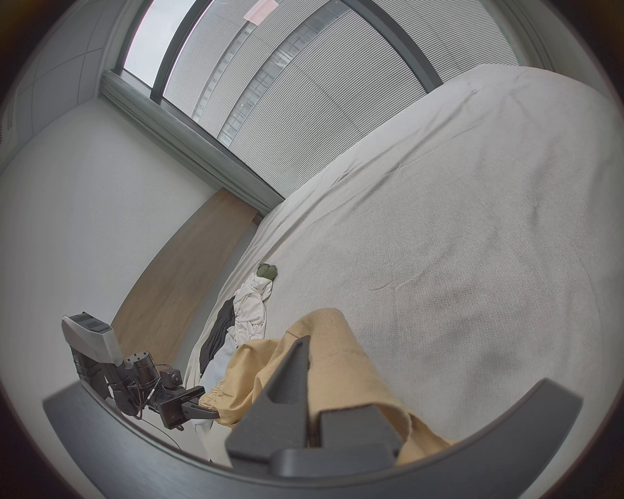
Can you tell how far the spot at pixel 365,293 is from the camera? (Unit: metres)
0.245 metres
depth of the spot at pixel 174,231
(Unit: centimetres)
96.9 centimetres
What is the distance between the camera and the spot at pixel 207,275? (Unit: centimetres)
97.3 centimetres
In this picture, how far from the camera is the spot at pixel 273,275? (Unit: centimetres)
54.0 centimetres
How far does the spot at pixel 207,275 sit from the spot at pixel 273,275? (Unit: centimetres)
70.4 centimetres
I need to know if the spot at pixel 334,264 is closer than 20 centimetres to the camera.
nope
